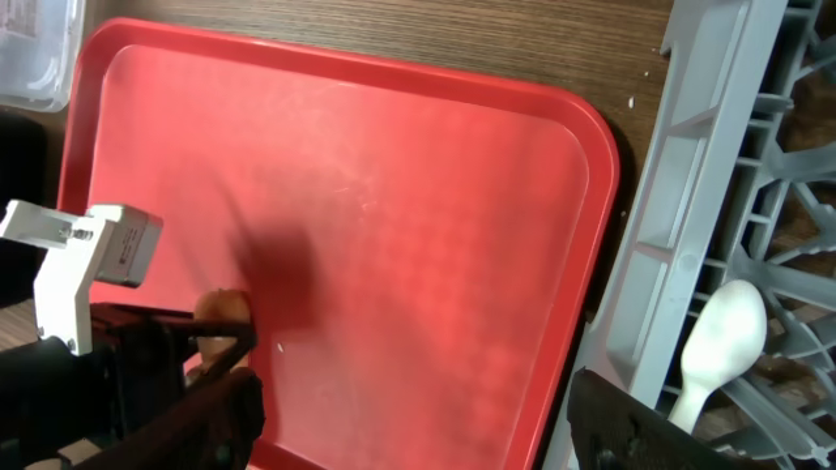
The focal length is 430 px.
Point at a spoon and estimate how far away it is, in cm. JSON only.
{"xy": [724, 346], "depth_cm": 18.2}
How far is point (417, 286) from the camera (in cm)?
27.7
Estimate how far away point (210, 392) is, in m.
0.077
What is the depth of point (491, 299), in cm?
26.4
